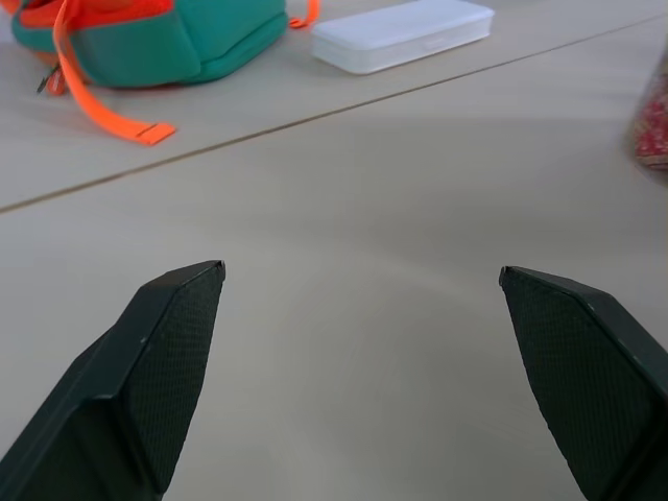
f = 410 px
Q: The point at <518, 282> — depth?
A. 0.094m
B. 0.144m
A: A.
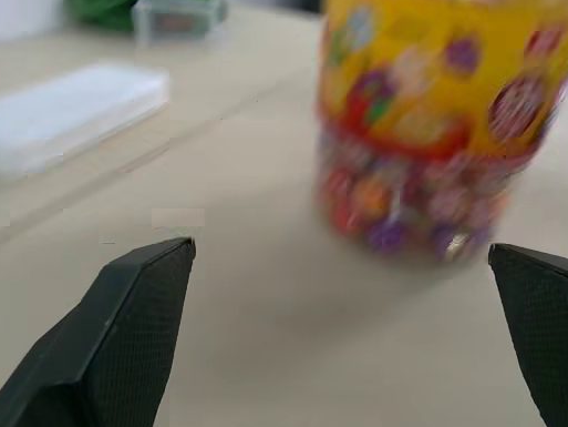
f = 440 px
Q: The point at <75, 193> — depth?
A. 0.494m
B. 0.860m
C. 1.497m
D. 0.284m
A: D.
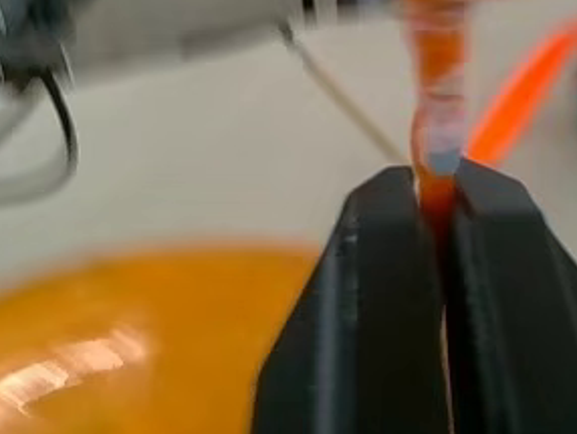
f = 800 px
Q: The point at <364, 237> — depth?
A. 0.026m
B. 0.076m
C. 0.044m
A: B.
